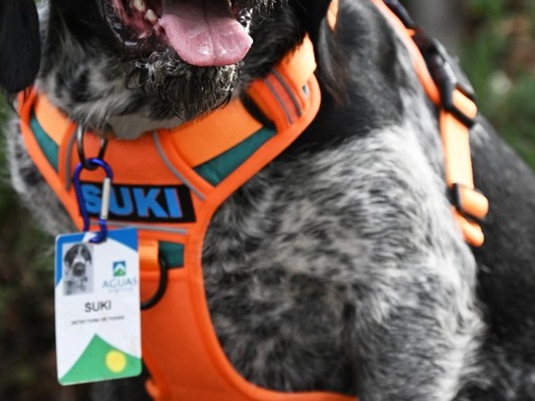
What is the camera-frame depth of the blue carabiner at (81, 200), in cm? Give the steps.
Edges: (92, 157), (92, 243)
Actual size across the view ≈ 17.9 cm
Apparent size = 243 − 157 = 86 px
Focal length ≈ 1090 px
Depth = focal length × actual size / apparent size = 1090 × 17.9 / 86 = 226.9 cm
